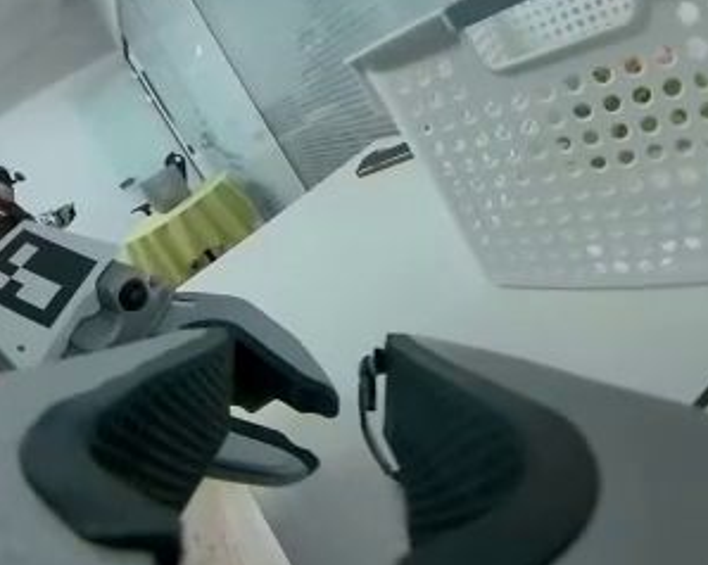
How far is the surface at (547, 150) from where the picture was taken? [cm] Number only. 18.3
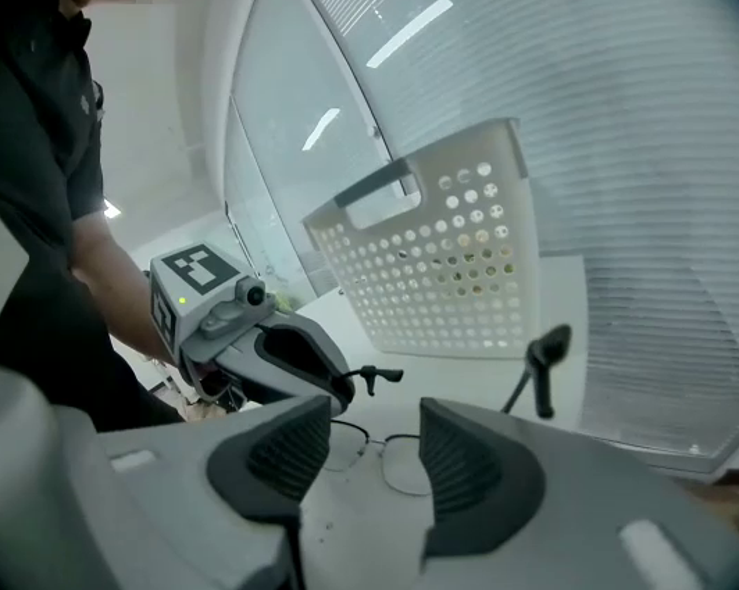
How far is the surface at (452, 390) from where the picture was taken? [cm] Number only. 19.6
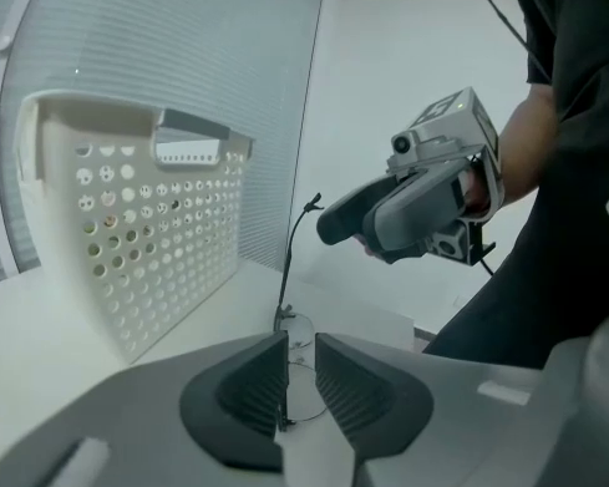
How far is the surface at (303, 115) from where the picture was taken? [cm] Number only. 88.6
